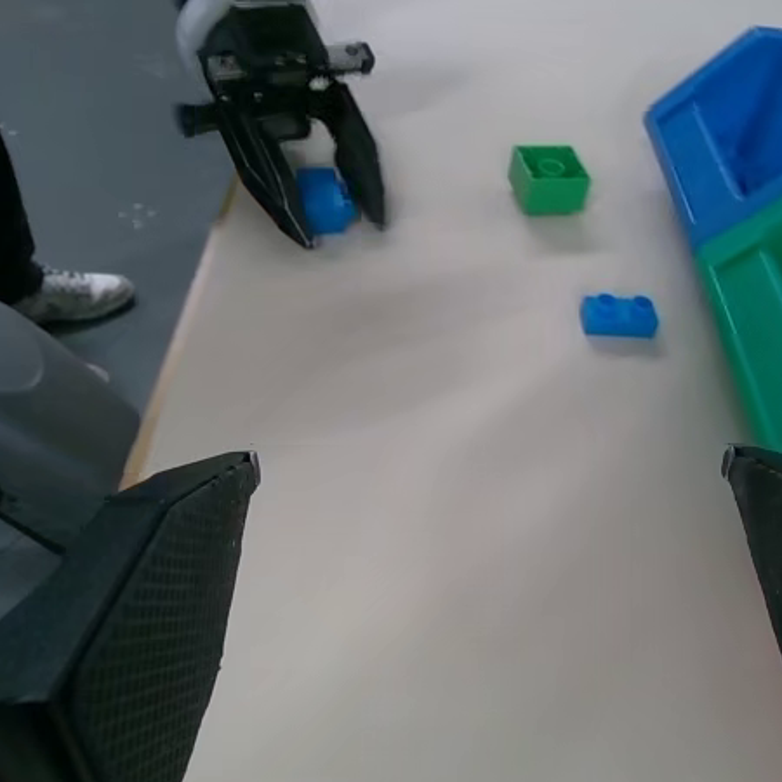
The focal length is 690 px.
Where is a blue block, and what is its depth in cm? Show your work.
Pixel: (605, 313)
Edges: (580, 314), (657, 317)
Span in the image = √((657 - 580)² + (317 - 314)²) = 77 px
True span ≈ 3.3 cm
Depth = focal length · true span / span in the image = 690 · 3.3 / 77 = 29.6 cm
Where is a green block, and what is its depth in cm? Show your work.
Pixel: (548, 174)
Edges: (511, 180), (589, 180)
Span in the image = 589 - 511 = 78 px
True span ≈ 3.9 cm
Depth = focal length · true span / span in the image = 690 · 3.9 / 78 = 34.5 cm
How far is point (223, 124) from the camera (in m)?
0.30
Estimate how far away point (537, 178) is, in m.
0.34
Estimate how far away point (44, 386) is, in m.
0.40
